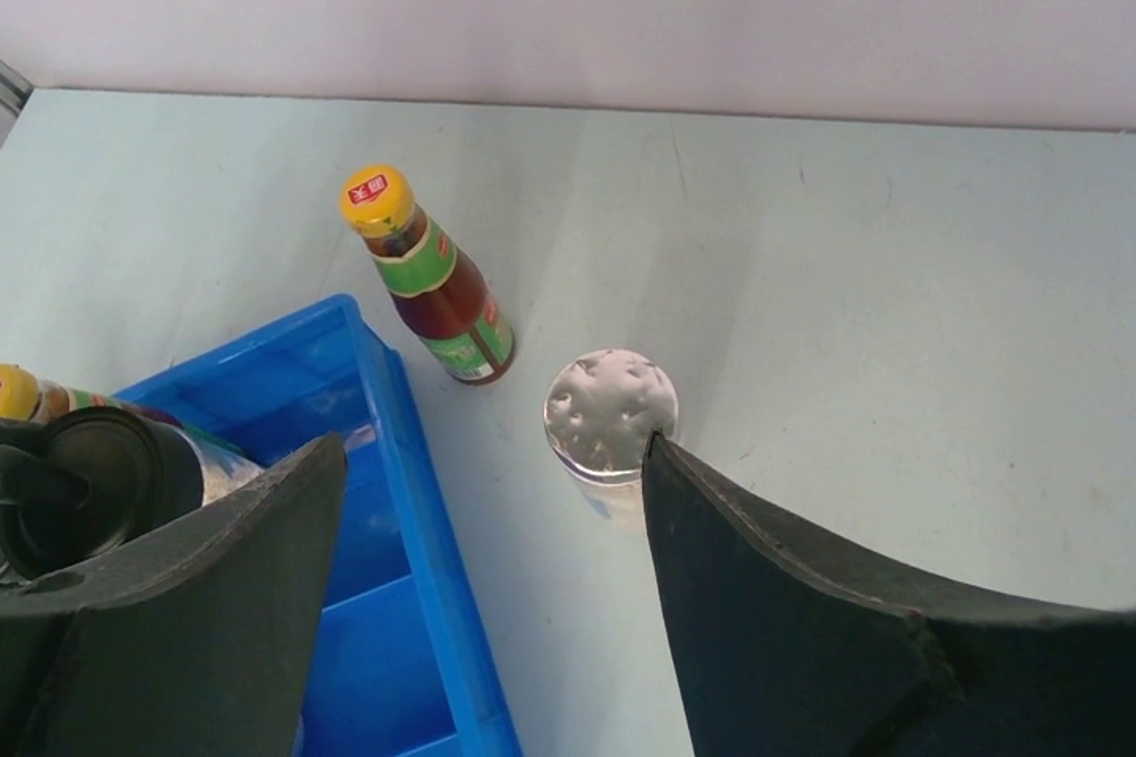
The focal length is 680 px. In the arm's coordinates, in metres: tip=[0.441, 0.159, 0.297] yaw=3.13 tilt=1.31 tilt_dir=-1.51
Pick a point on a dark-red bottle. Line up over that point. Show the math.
Dark-red bottle: at (439, 292)
Spot straight below the gripper: (618, 589)
Error right in the picture ~ -0.070 m
Error up in the picture ~ 0.138 m
Picture right, in the arm's axes = (cos(yaw), sin(yaw)) = (cos(3.13), sin(3.13)) = (-1.000, 0.012)
Picture up, in the arm's axes = (-sin(yaw), cos(yaw)) = (-0.012, -1.000)
Move = error right * picture right + error up * picture up = -0.070 * (-1.000, 0.012) + 0.138 * (-0.012, -1.000) = (0.068, -0.139) m
Goal = tip + move = (0.441, 0.159) + (0.068, -0.139) = (0.509, 0.020) m
Distance to move = sqrt(0.068**2 + (-0.139)**2) = 0.155 m
Already lined up (within 0.02 m)? 0.155 >= 0.02, so no
